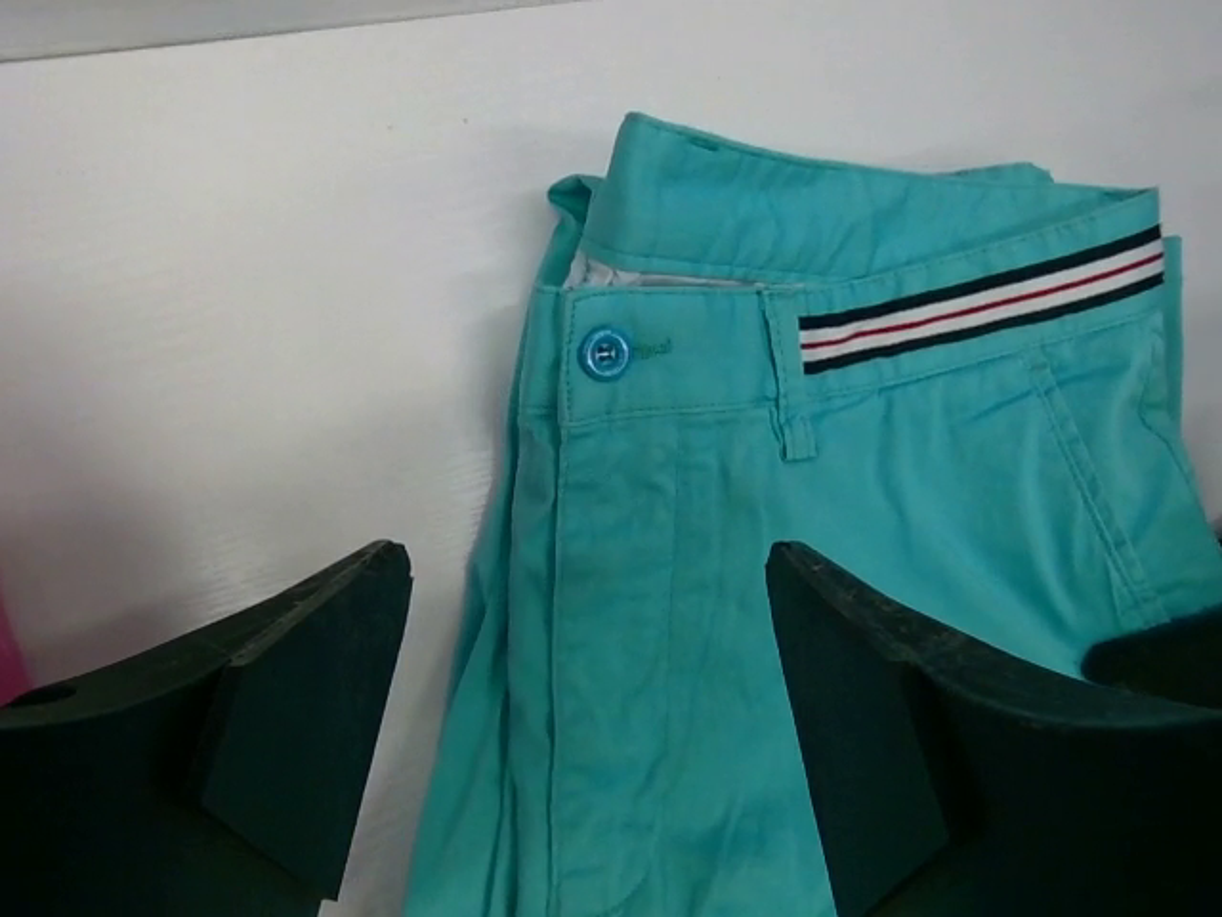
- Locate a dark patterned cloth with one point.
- I don't see the dark patterned cloth anywhere in the frame.
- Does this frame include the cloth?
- Yes.
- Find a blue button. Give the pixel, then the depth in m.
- <604, 352>, 0.21 metres
